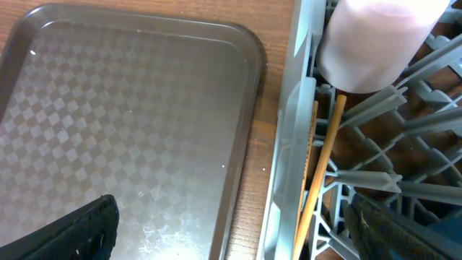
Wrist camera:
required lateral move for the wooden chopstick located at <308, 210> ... Right
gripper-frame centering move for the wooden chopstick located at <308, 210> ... 68 mm right, 75 mm down
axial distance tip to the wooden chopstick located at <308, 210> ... 81 mm
